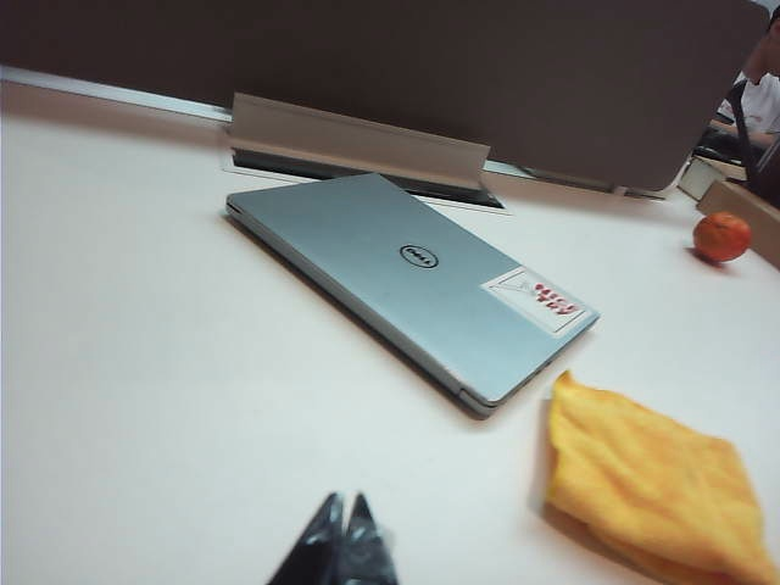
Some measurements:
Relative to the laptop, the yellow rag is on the right in the image.
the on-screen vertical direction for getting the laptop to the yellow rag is down
